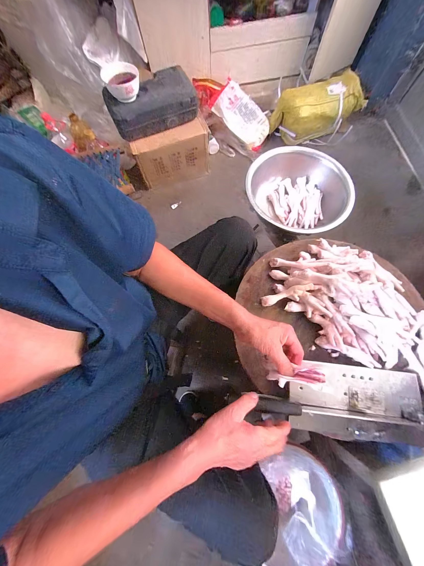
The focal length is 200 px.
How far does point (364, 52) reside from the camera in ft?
3.764

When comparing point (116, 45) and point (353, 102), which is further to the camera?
point (353, 102)

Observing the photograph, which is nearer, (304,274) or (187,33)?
(304,274)

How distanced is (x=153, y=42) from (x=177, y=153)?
17.14 inches

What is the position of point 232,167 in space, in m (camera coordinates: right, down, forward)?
(0.108, -0.622, 1.102)

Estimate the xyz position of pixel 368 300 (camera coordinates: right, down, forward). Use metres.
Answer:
(0.351, 0.039, 0.458)

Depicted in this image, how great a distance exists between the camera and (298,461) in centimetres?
52.6

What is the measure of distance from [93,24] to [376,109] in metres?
1.408

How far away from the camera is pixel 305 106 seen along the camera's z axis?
3.169 feet

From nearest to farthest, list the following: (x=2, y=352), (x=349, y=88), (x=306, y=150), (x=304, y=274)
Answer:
(x=2, y=352), (x=304, y=274), (x=306, y=150), (x=349, y=88)

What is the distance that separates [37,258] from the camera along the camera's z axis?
6.23 inches

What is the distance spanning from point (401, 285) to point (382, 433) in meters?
0.334

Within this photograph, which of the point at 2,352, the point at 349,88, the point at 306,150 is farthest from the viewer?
the point at 349,88

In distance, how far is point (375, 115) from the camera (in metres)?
1.160

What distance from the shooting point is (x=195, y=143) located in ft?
2.944

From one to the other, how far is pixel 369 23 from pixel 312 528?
6.774 feet

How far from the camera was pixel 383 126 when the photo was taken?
112.3 centimetres

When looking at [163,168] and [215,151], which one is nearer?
[163,168]

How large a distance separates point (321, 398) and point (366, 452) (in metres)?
0.124

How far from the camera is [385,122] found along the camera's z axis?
1130 millimetres

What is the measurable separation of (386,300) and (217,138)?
3.596ft

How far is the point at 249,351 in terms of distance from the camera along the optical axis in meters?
0.481

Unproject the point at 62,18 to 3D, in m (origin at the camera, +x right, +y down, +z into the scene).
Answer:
(-0.525, -0.932, 0.719)
